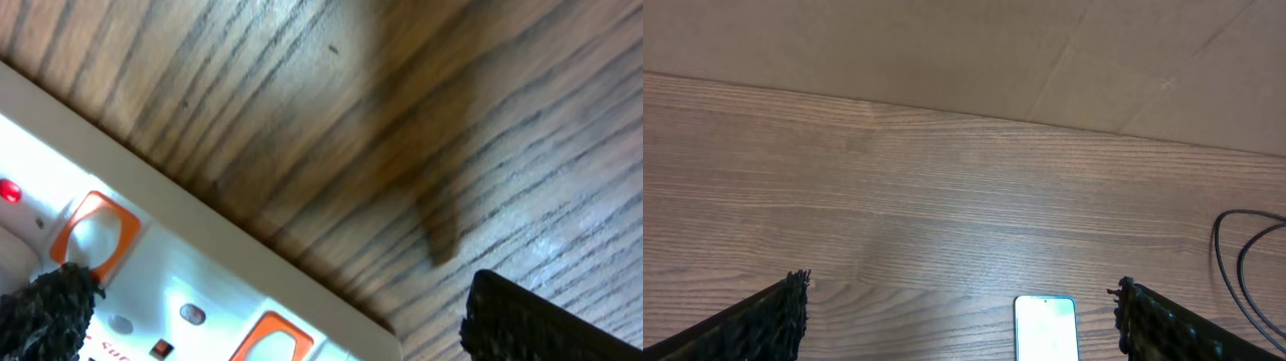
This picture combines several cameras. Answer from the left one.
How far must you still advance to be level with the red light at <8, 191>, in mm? 7 millimetres or so.
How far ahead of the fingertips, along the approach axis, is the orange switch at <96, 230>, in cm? 0.5 centimetres ahead.
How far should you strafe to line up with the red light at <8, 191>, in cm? Something like 6.6 centimetres to the left.
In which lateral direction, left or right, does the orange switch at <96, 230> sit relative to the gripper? The orange switch at <96, 230>? left.
